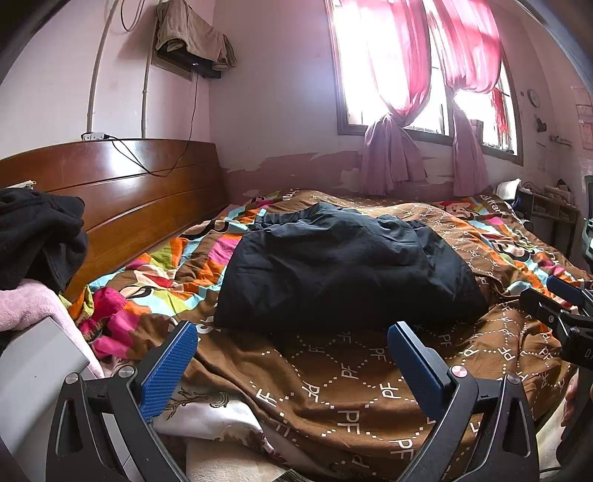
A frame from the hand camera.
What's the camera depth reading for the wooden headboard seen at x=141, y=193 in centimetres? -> 76.9 cm
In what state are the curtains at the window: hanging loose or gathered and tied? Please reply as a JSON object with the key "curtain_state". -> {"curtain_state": "gathered and tied"}
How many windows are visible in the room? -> There is one window visible in the room.
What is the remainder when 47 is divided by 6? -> The remainder is 5.
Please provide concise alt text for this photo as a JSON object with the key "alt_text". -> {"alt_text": "A dark piece of fabric lies on a bed with colourful patterned bedding, viewed from behind a gripper with blue pads."}
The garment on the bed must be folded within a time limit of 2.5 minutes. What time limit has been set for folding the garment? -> 2.5 minutes
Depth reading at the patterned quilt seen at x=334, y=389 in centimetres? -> 26.1 cm
